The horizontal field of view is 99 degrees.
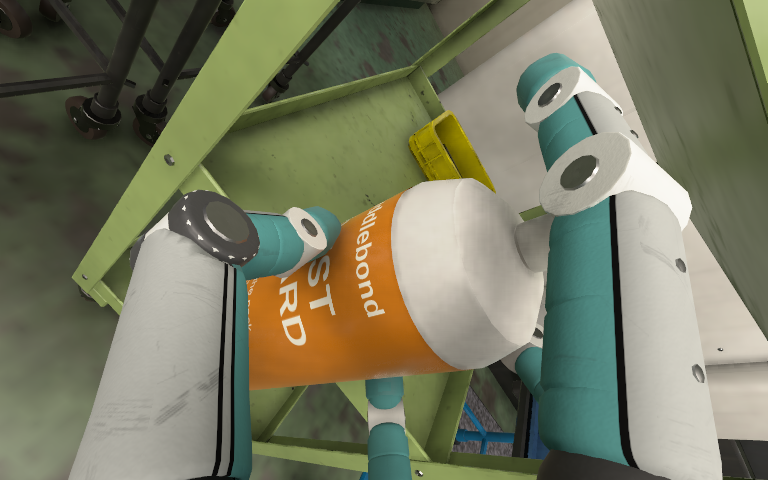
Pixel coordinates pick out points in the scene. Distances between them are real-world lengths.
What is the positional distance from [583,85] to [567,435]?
0.073 metres

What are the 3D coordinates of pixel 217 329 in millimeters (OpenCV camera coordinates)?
(-25, 14, 50)

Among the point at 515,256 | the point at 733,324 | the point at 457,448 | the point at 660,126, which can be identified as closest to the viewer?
the point at 515,256

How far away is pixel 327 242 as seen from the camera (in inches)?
4.37

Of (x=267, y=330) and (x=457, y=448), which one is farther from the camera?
(x=457, y=448)

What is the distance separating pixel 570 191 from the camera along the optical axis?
0.196ft

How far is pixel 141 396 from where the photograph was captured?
0.040 m

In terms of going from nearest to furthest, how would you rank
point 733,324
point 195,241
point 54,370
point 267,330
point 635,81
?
point 195,241 → point 267,330 → point 635,81 → point 54,370 → point 733,324

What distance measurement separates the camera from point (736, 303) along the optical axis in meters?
0.954

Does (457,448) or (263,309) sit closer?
(263,309)

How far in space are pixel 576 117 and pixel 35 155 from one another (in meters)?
0.922

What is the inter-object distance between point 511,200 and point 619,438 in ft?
3.701

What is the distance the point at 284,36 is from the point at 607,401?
0.646 ft

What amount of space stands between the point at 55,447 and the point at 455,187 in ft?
2.610

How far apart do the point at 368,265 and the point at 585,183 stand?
0.200 ft

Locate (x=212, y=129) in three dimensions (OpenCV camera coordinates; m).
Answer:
(-0.118, -0.076, 0.226)

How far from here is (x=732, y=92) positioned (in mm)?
136

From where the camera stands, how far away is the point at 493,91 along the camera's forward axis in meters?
0.944

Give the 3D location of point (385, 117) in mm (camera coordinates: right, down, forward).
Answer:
(3, -211, 567)

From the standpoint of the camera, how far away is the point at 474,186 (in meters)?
0.105

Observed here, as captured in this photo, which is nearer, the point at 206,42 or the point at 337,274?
the point at 337,274

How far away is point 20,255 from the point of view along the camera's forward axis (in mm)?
579

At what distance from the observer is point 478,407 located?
1.466 metres
